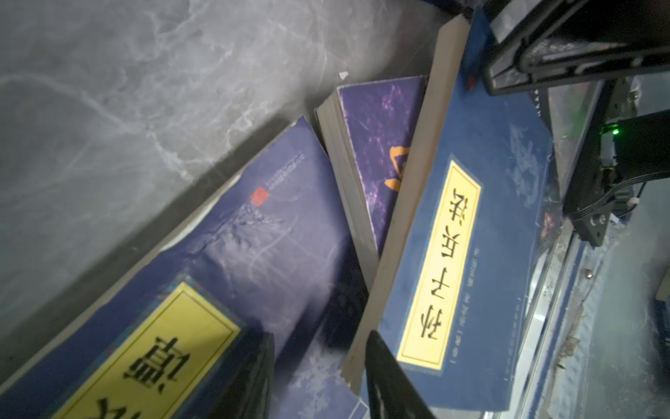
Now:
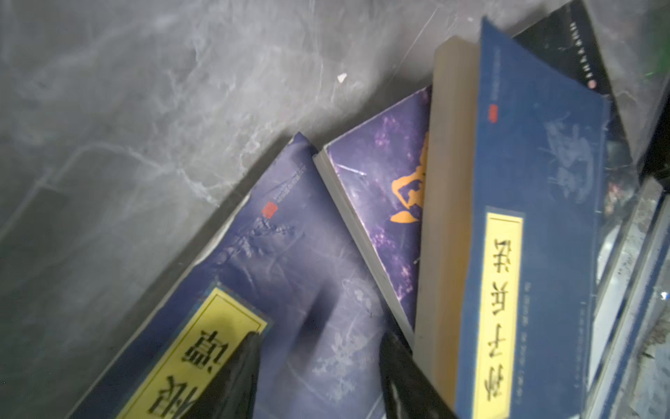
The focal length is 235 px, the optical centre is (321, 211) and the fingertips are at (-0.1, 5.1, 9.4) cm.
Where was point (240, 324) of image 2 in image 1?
[208, 330]
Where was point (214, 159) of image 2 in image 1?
[195, 128]
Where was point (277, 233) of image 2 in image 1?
[265, 224]
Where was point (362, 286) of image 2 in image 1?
[346, 292]
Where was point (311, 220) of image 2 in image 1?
[302, 214]
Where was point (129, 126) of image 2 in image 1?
[87, 65]
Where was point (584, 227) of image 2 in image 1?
[527, 231]
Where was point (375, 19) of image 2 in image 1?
[378, 28]
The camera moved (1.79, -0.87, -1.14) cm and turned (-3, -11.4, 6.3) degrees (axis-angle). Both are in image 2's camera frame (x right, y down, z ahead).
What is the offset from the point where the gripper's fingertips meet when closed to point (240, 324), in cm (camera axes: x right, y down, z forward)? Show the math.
Same point in image 1: (208, 330)
Lens distortion: small
Corrected for the turn = (208, 330) rotated by (3, 11.4, -6.3) degrees = (275, 316)
Disparity in x = 275 - 240 = 35 px
Pixels from centre = 275 - 321 = -46 px
Depth = (focal length * move right - pixels from centre * move ahead) / disparity = (235 * 1.79 - (-46) * (-1.14)) / 35 = (420.65 - 52.44) / 35 = 368.21 / 35 = 10.5 cm
Right of the camera ~ -3.6 cm
Down from the camera ~ 4.7 cm
From the fingertips = (right, down, depth) - fingertips = (-3.6, 4.7, 10.5) - (-0.1, 5.1, 9.4) = (-3.5, -0.4, 1.1) cm
Between the fingers? maybe
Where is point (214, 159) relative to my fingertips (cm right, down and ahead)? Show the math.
Same point in image 1: (195, 128)
Lens distortion: small
Corrected for the turn = (195, 128) rotated by (3, 11.4, -6.3) degrees = (240, 133)
Disparity in x = 240 - 214 = 26 px
Pixels from centre = 240 - 321 = -81 px
Depth = (focal length * move right - pixels from centre * move ahead) / disparity = (235 * 1.79 - (-81) * (-1.14)) / 26 = (420.65 - 92.34) / 26 = 328.31 / 26 = 12.6 cm
Right of the camera = (x - centre x) * depth / focal length = (214 - 321) * 12.6 / 235 = -5.7 cm
Down from the camera = (y - centre y) * depth / focal length = (159 - 211) * 12.6 / 235 = -2.8 cm
From the fingertips = (right, down, depth) - fingertips = (-5.7, -2.8, 12.6) - (-0.1, 5.1, 9.4) = (-5.6, -7.9, 3.2) cm
Between the fingers? no
